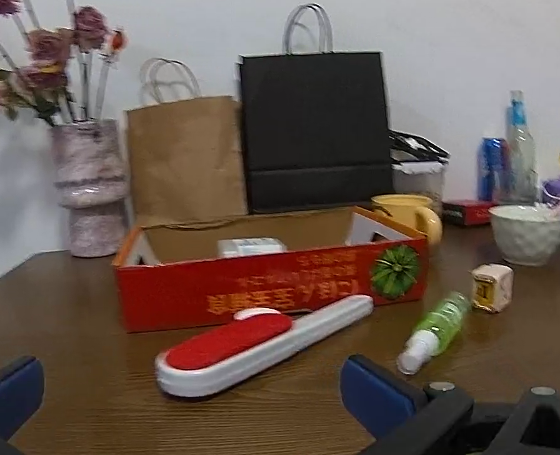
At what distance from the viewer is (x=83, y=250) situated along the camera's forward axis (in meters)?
0.776

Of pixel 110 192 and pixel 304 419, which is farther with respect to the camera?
pixel 110 192

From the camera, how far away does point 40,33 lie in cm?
60.1

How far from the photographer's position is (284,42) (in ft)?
2.808

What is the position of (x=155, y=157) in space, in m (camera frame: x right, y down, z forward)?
(-0.222, -0.128, 0.816)

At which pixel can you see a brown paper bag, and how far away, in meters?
(187, 165), 0.810 meters

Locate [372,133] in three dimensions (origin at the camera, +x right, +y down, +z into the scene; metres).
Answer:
(0.164, -0.162, 0.791)

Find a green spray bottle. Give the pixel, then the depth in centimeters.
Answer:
[435, 330], 36.4 centimeters

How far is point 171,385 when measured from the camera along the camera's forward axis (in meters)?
0.313

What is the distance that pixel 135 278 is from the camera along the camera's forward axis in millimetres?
433

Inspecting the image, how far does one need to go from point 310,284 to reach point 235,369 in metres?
0.159

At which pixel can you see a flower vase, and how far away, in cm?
(89,190), 74.2 cm

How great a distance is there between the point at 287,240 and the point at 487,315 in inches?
12.94

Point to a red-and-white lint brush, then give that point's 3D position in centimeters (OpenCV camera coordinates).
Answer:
(258, 352), at (-1.5, 9.5, 34.8)

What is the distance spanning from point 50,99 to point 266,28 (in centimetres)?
42.6

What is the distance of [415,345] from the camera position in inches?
13.51

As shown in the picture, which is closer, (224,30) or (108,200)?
(108,200)

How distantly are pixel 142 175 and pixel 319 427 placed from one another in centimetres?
64.7

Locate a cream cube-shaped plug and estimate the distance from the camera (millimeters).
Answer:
(491, 287), 445 millimeters

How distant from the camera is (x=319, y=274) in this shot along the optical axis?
0.470m

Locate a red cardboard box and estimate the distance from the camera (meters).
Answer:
(271, 290), 0.464 meters

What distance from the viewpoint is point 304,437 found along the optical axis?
0.906ft

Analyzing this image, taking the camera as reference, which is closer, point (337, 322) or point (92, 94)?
point (337, 322)
